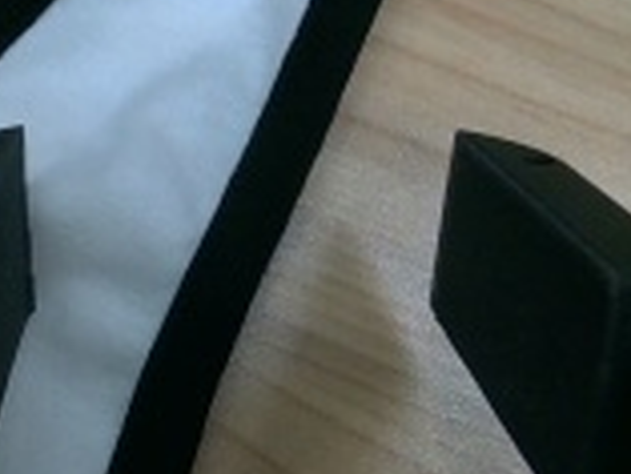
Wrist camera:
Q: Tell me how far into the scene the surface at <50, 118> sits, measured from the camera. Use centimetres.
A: 11.5cm
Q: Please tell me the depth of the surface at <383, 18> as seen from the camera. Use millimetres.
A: 132mm
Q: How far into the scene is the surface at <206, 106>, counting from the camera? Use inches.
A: 4.8in
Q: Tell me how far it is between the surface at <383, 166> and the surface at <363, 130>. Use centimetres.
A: 0.6cm
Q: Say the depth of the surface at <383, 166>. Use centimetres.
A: 12.6cm
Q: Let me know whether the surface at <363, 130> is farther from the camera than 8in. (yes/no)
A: no
